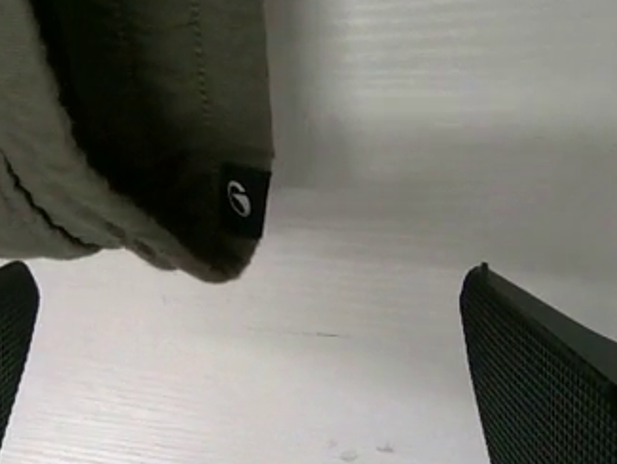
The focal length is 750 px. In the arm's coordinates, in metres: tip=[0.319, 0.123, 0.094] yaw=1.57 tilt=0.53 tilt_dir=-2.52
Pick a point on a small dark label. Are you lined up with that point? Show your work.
Small dark label: pixel (242, 200)
Spot straight below the gripper: (346, 131)
Offset right in the image ≈ -0.018 m
Offset up in the image ≈ -0.007 m
Image right, in the arm's axes = (cos(yaw), sin(yaw)) = (cos(1.57), sin(1.57)) = (0.001, 1.000)
Image up, in the arm's axes = (-sin(yaw), cos(yaw)) = (-1.000, 0.001)
Move = offset right × image right + offset up × image up = -0.018 × (0.001, 1.000) + (-0.007) × (-1.000, 0.001) = (0.007, -0.018) m
New position = tip + move = (0.319, 0.123) + (0.007, -0.018) = (0.326, 0.105) m
Length of the move = √(0.007² + (-0.018)²) = 0.019 m
Lined up (within 0.02 m)? 0.019 < 0.02, so yes
